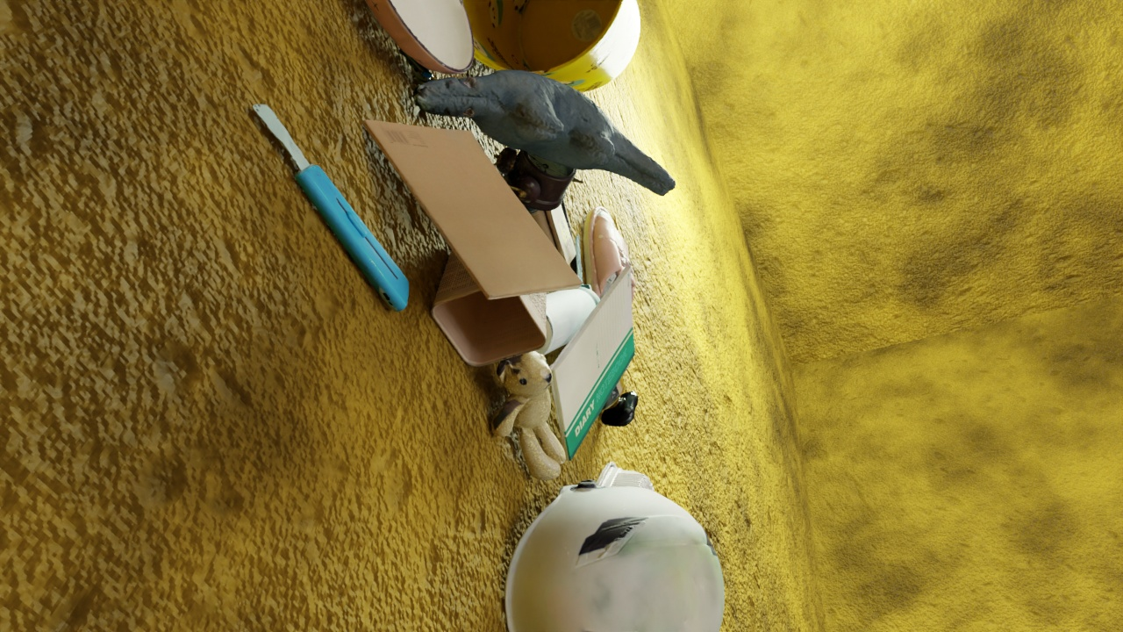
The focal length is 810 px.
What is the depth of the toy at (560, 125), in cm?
93.0
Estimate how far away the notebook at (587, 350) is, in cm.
99.6
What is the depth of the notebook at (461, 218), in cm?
76.3
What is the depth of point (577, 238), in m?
1.161
